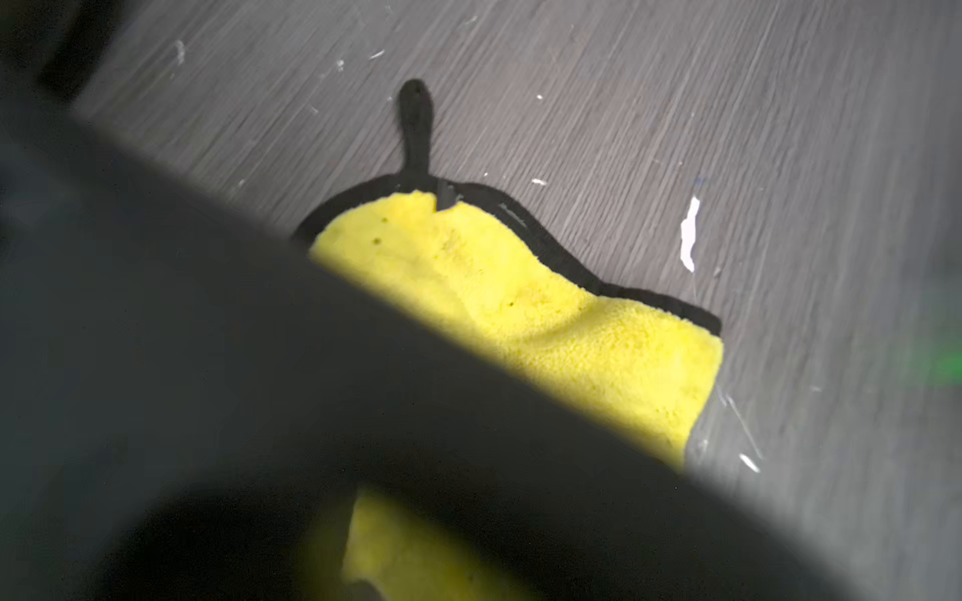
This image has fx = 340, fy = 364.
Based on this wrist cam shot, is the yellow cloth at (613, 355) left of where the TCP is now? No
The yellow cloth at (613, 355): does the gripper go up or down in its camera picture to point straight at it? Up
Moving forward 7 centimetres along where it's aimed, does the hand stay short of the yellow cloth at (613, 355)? No
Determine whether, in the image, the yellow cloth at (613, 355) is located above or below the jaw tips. Above
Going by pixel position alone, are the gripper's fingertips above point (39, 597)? Yes
